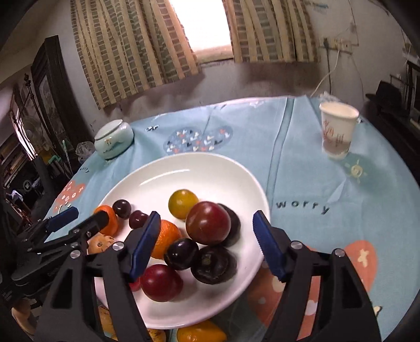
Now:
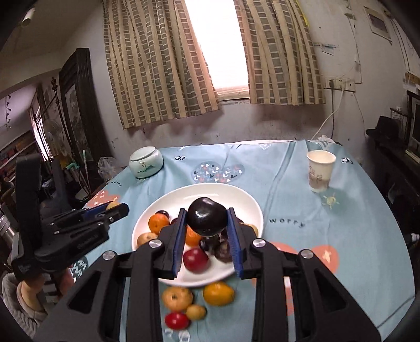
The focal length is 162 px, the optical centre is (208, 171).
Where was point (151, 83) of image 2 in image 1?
[123, 55]
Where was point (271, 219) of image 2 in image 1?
[278, 203]
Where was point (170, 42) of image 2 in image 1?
[139, 9]
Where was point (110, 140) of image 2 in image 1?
[88, 124]
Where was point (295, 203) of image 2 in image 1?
[310, 175]
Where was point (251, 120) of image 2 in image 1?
[237, 82]
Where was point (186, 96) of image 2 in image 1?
[161, 62]
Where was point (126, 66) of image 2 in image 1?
[95, 43]
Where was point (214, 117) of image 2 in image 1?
[195, 82]
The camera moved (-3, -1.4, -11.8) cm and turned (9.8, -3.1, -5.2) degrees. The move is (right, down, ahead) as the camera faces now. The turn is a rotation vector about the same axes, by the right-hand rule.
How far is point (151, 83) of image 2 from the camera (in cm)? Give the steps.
In image 1: (123, 55)
Lens distortion: too large to triangulate
Depth by eye: about 103.9 cm
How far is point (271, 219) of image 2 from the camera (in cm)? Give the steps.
In image 1: (278, 203)
Lens distortion: too large to triangulate
Depth by eye: about 29.4 cm
